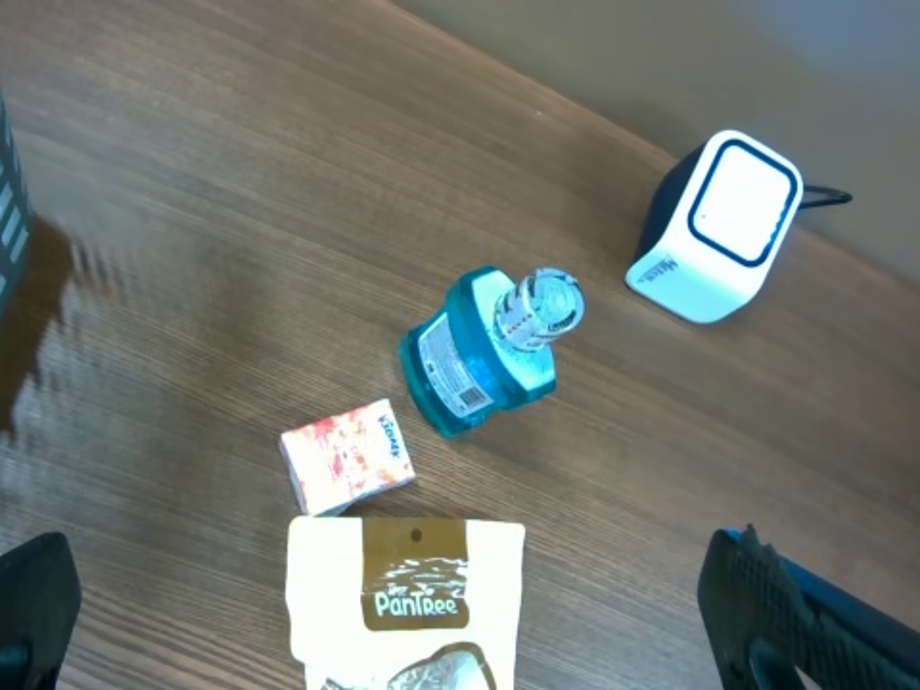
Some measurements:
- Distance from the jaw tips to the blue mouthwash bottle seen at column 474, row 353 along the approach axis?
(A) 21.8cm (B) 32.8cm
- (A) 21.8cm
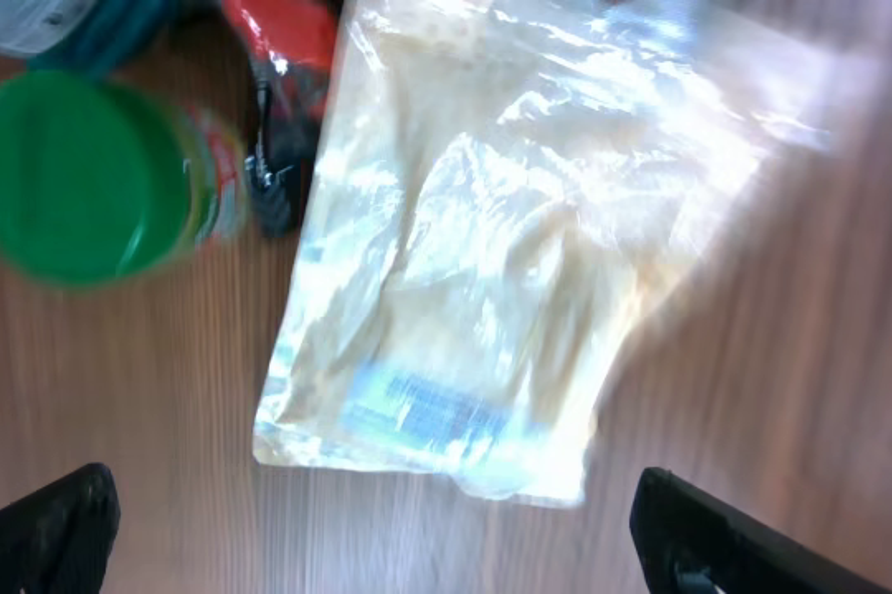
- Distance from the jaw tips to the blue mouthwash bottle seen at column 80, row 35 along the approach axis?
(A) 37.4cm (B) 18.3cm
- (B) 18.3cm
